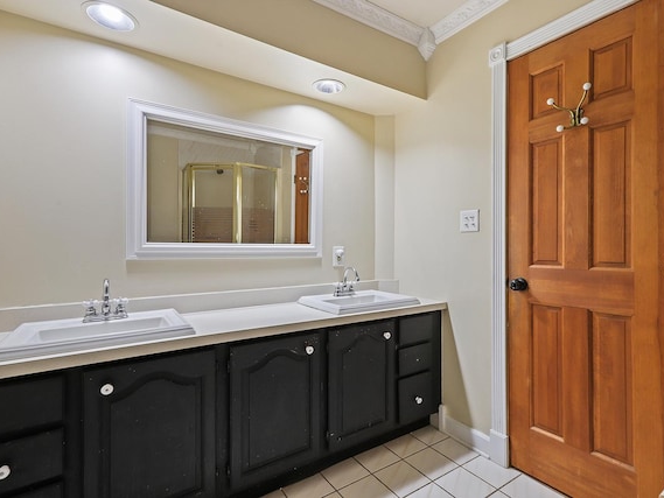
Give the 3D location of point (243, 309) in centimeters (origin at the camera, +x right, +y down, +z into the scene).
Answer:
(-48, 33, 198)

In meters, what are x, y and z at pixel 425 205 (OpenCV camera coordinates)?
(0.61, -0.28, 2.31)

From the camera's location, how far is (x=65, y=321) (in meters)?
1.58

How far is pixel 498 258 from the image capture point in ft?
6.08

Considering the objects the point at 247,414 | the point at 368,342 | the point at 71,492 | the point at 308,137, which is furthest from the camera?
the point at 308,137

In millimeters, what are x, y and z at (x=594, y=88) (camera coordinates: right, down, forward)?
(1118, -685, 1493)

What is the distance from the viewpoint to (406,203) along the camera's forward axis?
8.03 feet

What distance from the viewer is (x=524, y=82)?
1745mm

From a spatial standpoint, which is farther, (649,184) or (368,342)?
(368,342)

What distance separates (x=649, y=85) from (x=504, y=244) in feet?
2.76

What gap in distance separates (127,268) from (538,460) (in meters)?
2.19

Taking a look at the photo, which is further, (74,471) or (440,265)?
(440,265)

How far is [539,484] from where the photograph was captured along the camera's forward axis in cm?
168

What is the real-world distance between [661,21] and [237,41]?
1.71 meters

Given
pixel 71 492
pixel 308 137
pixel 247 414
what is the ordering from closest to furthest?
pixel 71 492 → pixel 247 414 → pixel 308 137

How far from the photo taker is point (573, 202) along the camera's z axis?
1.56 metres

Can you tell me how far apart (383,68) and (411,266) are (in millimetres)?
1248

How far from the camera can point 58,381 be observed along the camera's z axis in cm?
121

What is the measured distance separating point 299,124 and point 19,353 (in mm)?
1752

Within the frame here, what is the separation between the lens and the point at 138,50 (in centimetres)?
178

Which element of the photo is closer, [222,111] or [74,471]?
[74,471]

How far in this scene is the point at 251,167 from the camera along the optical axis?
212 cm

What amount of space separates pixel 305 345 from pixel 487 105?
158 centimetres
